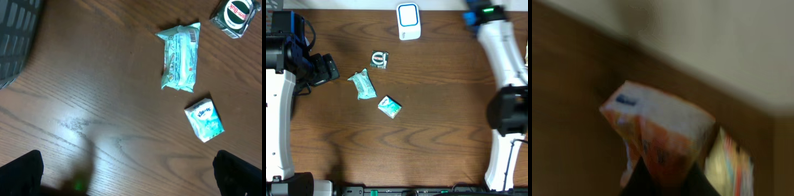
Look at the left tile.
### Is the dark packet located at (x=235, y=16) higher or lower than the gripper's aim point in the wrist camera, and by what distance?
Up: 6.7 cm

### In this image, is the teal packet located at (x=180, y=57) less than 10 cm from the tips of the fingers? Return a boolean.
False

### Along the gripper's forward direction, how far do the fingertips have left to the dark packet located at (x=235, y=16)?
26.9 cm

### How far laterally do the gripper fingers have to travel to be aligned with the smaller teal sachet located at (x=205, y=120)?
Right: 15.0 cm

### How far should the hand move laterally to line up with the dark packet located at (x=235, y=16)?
Right: 18.9 cm

